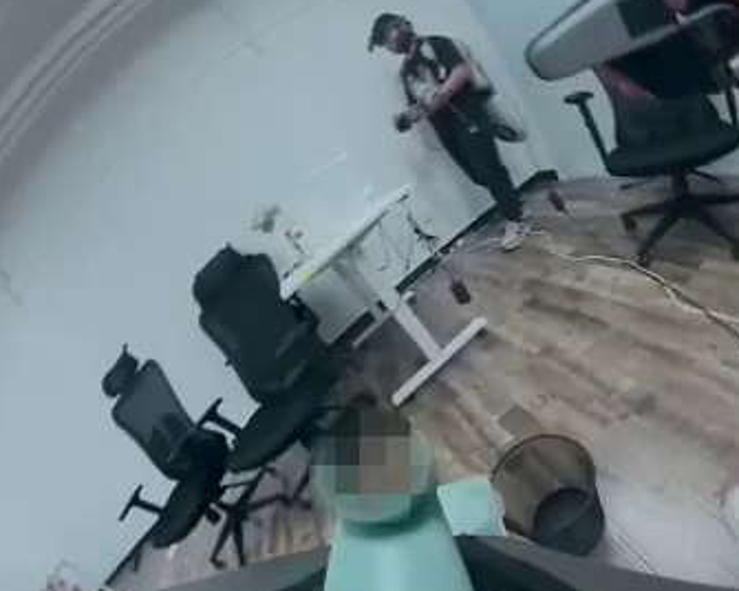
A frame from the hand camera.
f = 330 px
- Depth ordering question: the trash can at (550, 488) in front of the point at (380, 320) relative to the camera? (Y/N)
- Y
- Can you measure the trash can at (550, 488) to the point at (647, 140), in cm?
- 162.1 cm
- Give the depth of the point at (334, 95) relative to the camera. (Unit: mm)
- 2367 mm
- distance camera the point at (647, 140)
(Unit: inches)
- 49.2 in
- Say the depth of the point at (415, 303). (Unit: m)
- 2.400 m
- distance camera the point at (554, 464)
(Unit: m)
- 0.787 m
